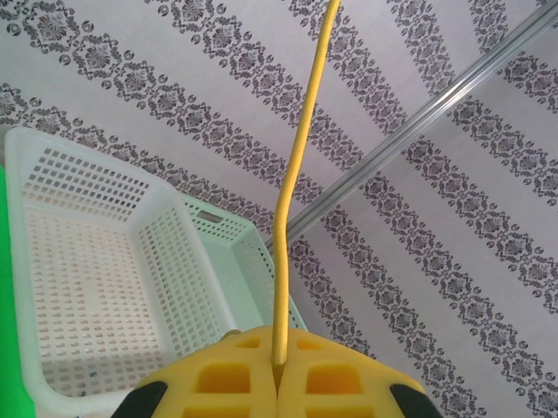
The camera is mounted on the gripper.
<question>Find the depth of point (480,226).</question>
<answer>749 mm.</answer>
<question>Depth-wise, which is further back, point (199,37) or point (324,194)?</question>
<answer>Point (324,194).</answer>
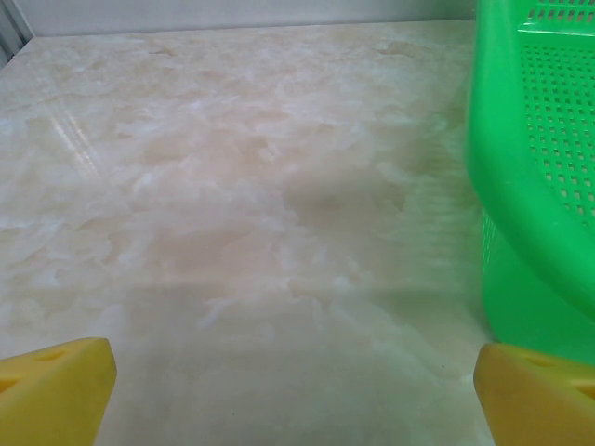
<question>Find the depth of point (575,92).</question>
<answer>256 mm.</answer>
<question>Depth-wise, which is further back, point (33,216) or point (496,372)?</question>
<answer>Point (33,216).</answer>
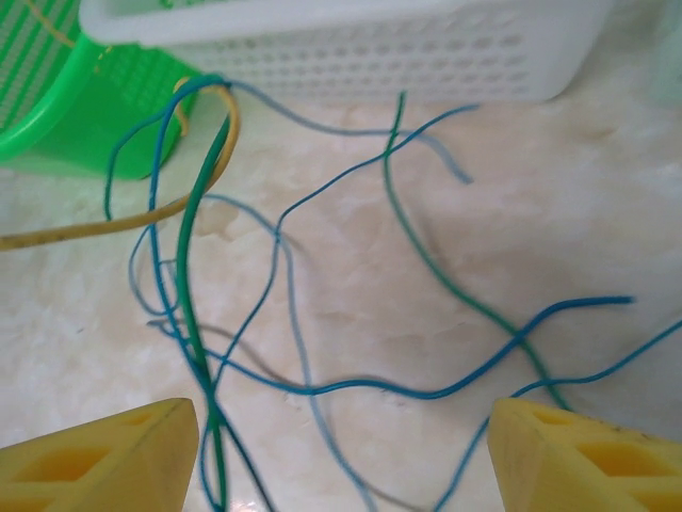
<question>Find the depth of point (55,319).</question>
<answer>305 mm.</answer>
<question>Depth-wise, which is further back, point (70,33) or point (125,25)?</question>
<answer>Point (70,33).</answer>
